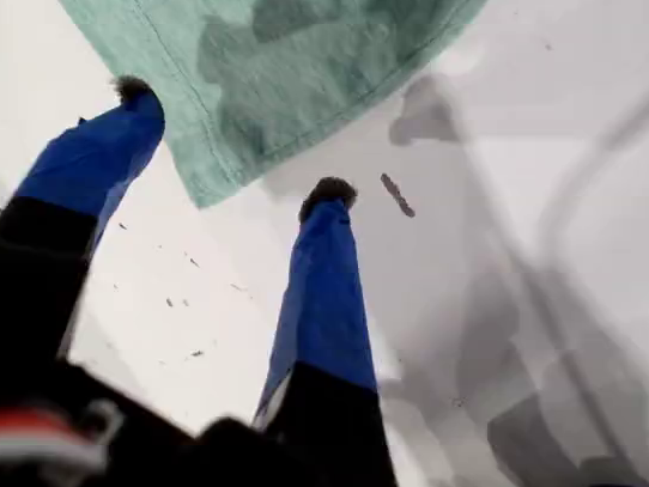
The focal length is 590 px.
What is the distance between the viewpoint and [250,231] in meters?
0.196

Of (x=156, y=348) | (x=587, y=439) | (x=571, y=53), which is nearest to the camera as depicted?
(x=571, y=53)

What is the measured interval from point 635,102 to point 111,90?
155mm

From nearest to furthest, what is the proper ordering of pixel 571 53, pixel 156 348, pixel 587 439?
pixel 571 53
pixel 587 439
pixel 156 348

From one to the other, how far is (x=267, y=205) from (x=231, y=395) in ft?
0.314

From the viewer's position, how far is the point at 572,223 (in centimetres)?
14.0

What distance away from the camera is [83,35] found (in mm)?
190

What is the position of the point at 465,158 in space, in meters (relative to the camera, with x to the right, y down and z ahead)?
(0.034, -0.021, 0.144)

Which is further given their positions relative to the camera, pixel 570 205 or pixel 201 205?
pixel 201 205

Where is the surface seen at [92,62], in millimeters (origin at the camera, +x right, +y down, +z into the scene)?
(-77, -60, 194)

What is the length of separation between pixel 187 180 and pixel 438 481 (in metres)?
0.133

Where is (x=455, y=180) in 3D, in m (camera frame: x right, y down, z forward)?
(0.033, -0.016, 0.147)

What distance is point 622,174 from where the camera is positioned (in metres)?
0.130

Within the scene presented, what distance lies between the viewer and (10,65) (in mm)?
210

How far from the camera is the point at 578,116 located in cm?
12.8

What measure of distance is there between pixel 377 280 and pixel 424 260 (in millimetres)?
17

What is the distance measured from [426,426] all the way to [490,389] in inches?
1.16

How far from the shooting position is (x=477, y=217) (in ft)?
0.493

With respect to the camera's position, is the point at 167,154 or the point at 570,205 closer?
the point at 570,205

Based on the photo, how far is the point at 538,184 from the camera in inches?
5.49

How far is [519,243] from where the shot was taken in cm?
14.9

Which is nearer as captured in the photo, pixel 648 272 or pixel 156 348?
pixel 648 272
